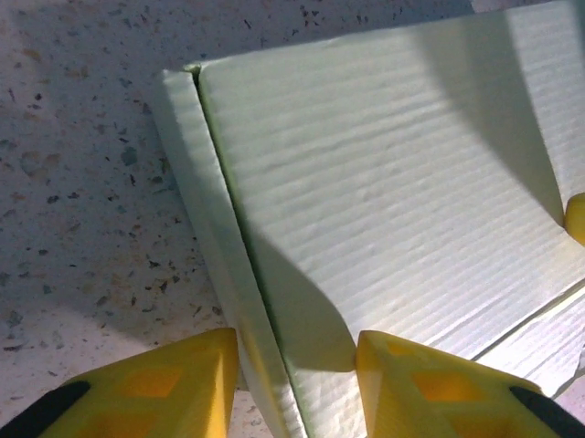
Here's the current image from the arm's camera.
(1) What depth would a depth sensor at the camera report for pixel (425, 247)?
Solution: 3.9 inches
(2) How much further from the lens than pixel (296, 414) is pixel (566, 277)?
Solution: 1.8 inches
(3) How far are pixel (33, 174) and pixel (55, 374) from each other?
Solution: 2.2 inches
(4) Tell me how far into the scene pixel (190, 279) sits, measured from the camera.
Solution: 4.4 inches
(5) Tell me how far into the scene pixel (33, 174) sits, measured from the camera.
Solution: 3.6 inches
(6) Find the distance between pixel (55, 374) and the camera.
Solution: 3.8 inches
